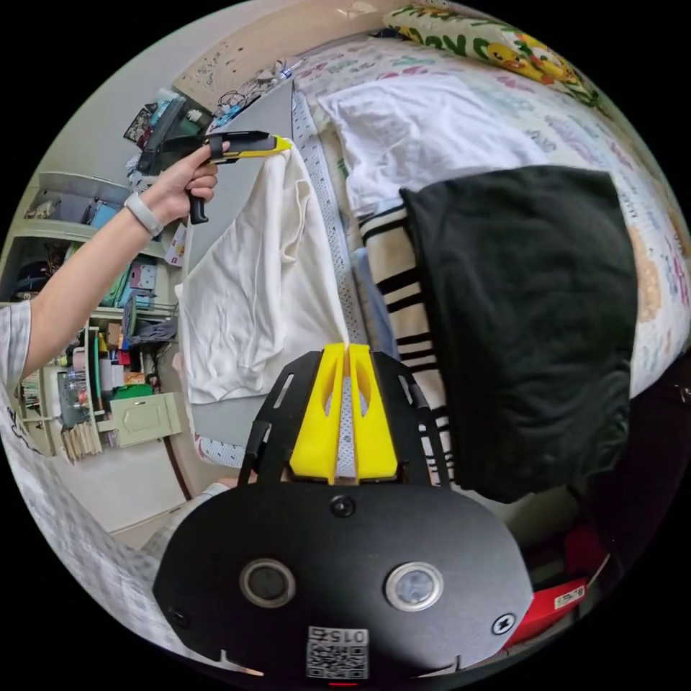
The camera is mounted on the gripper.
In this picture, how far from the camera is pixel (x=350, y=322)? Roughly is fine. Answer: Looks like 0.25 meters.
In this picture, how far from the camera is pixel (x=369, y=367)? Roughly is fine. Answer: Looks like 0.10 meters.
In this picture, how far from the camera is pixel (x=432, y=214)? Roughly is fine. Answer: Looks like 0.12 meters.
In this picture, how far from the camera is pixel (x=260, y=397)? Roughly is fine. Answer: Looks like 0.32 meters.
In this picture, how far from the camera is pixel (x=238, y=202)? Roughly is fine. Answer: Looks like 0.36 meters.
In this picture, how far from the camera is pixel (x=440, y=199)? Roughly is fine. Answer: Looks like 0.11 meters.
